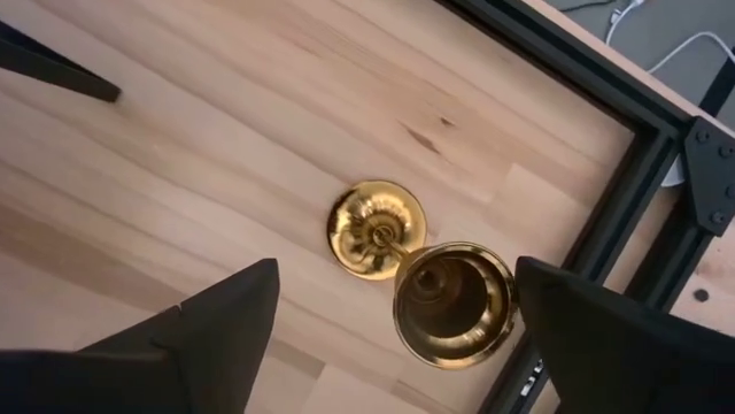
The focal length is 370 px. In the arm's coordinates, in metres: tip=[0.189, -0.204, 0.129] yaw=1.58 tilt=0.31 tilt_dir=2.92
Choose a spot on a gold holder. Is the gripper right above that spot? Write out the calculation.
Gold holder: pixel (455, 300)
Where the gripper would land: (400, 272)
Gap right in the picture: about 0.015 m
Gap up in the picture: about -0.007 m
Picture right, in the arm's axes = (cos(yaw), sin(yaw)) = (cos(1.58), sin(1.58)) = (-0.009, 1.000)
Picture up, in the arm's axes = (-sin(yaw), cos(yaw)) = (-1.000, -0.009)
Move = gap right * picture right + gap up * picture up = 0.015 * (-0.009, 1.000) + (-0.007) * (-1.000, -0.009) = (0.007, 0.015) m
Goal = tip + move = (0.189, -0.204) + (0.007, 0.015) = (0.196, -0.189) m
Length of the move = sqrt(0.007^2 + 0.015^2) = 0.017 m
Lined up (within 0.02 m)? 0.017 < 0.02, so yes
